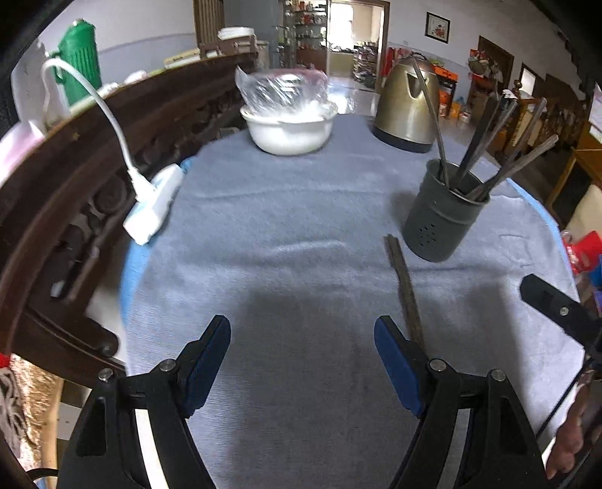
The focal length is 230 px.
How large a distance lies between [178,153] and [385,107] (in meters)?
0.449

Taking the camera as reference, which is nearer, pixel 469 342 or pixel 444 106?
pixel 469 342

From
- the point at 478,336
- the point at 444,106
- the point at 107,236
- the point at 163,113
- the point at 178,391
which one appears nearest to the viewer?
the point at 178,391

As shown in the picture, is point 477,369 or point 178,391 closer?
point 178,391

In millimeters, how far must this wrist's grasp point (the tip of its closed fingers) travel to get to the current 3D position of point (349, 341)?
89

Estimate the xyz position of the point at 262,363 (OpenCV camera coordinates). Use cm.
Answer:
(-3.3, 9.2, 18.4)

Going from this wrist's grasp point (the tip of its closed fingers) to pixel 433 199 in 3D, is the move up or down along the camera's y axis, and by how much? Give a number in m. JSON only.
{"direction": "up", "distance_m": 0.094}

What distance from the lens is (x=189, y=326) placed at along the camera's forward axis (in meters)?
0.202

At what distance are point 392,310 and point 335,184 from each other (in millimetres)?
209

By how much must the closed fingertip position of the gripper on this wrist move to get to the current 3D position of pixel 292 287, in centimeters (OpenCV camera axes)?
(-0.8, -0.5, 9.9)

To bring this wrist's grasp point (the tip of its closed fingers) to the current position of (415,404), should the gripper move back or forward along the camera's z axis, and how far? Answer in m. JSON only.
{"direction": "back", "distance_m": 0.069}

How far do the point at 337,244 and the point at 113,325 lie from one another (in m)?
0.370

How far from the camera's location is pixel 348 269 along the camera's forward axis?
243mm

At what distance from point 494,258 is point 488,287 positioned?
66mm

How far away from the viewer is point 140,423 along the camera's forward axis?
0.436ft

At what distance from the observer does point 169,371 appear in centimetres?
6.8

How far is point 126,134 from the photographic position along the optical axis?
238 mm

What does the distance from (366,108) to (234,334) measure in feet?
10.479

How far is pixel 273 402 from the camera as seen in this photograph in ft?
0.537

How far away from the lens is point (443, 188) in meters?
0.182

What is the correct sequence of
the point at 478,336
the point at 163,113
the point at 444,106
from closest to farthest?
1. the point at 478,336
2. the point at 163,113
3. the point at 444,106

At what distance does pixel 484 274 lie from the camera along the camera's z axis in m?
0.237

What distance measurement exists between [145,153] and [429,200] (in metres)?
0.422

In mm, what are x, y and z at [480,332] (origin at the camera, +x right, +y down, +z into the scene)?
(202, 83, 191)

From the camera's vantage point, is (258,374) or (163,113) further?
(163,113)

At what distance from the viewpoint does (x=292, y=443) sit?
0.466 feet

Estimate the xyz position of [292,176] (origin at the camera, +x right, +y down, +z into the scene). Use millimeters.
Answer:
(-13, -130, 351)
